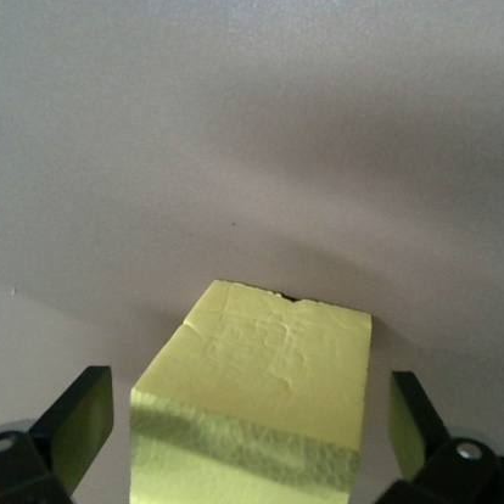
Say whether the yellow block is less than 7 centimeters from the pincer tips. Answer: Yes.
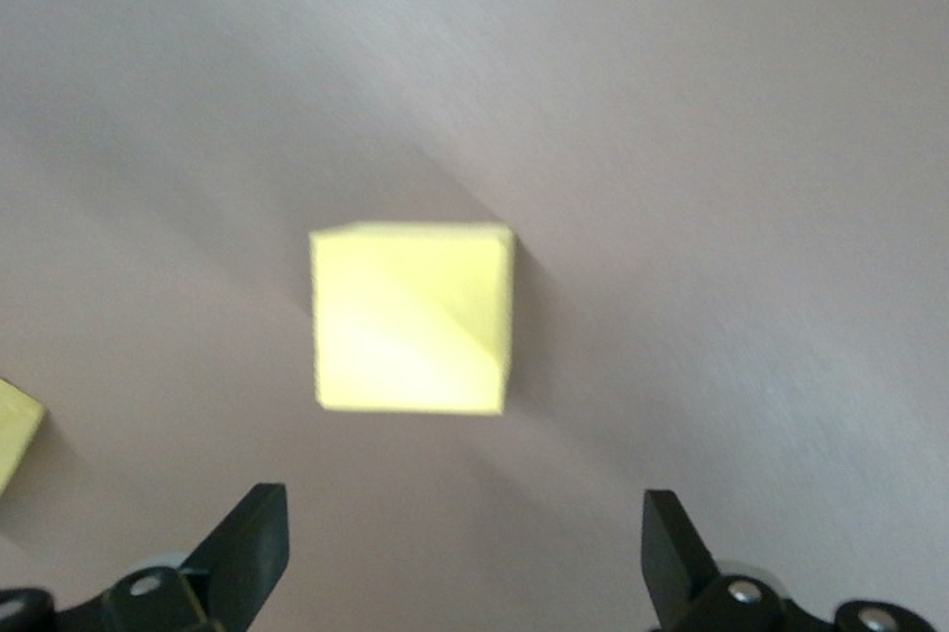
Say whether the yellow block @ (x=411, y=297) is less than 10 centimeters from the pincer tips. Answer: Yes.
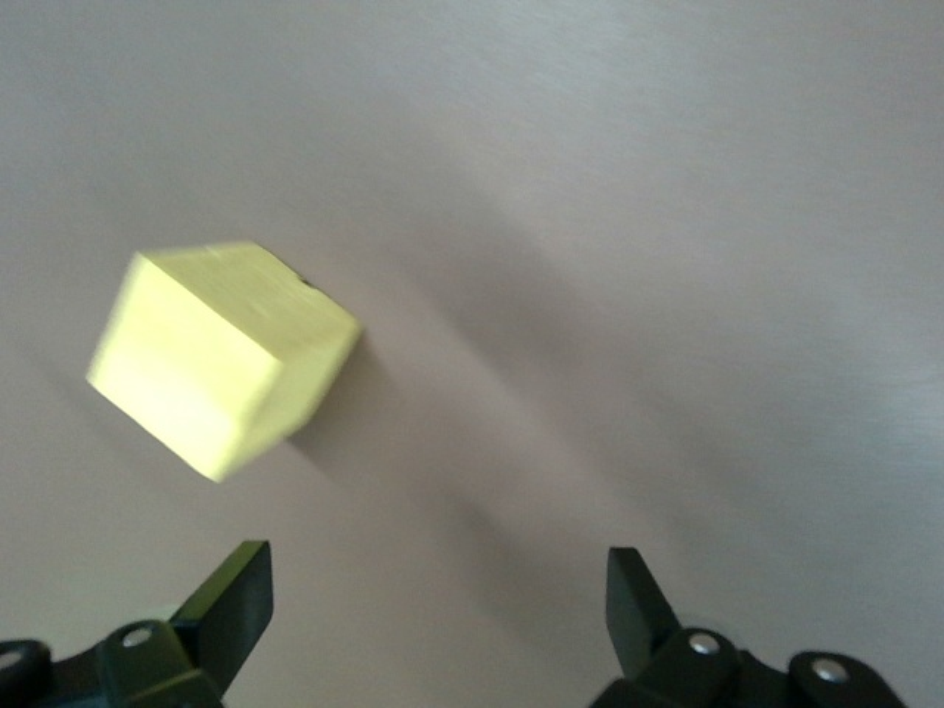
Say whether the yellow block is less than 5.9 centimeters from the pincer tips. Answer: No.
